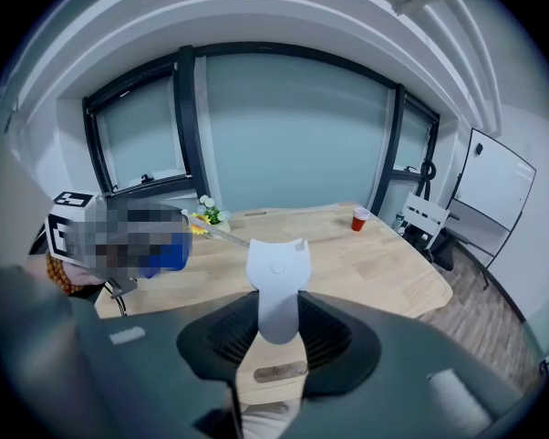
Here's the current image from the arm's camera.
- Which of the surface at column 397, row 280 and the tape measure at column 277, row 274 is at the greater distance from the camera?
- the surface at column 397, row 280
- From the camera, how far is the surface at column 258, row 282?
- 11.1 centimeters
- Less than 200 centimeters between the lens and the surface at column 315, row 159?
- yes
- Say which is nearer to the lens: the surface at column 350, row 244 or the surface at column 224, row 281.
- the surface at column 224, row 281
